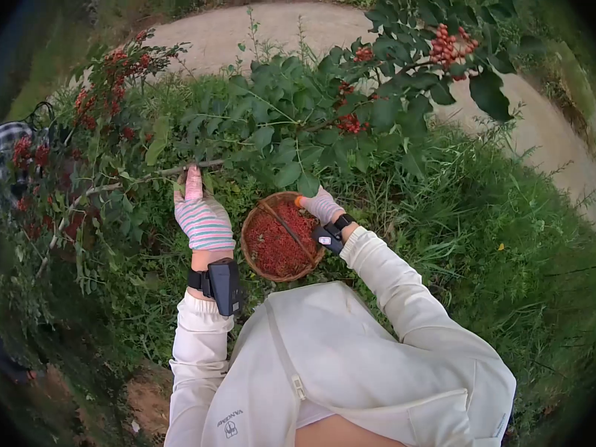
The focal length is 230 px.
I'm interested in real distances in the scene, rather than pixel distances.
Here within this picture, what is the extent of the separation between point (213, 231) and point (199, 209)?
34mm

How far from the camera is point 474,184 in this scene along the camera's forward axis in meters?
1.010

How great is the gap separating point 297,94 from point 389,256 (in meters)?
0.311

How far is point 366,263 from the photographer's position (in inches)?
16.18

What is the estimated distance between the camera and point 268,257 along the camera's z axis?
1152 millimetres

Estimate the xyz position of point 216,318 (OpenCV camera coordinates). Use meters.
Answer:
(-0.113, 0.133, 0.284)

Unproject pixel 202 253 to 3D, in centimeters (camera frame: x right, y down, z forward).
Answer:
(-12.4, 3.9, 27.9)

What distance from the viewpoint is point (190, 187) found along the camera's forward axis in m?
0.281

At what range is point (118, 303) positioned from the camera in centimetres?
102.2

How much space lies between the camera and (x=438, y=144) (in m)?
1.031

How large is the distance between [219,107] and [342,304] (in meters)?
0.379

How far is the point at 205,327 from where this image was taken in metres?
0.271

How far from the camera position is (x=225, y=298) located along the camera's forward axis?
25.4cm

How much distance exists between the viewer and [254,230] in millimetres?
1180

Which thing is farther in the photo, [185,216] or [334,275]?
[334,275]

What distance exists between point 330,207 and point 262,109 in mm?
312

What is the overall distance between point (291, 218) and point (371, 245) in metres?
0.779

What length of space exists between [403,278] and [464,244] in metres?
0.905

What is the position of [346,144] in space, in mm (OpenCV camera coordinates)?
(55, -89, 244)
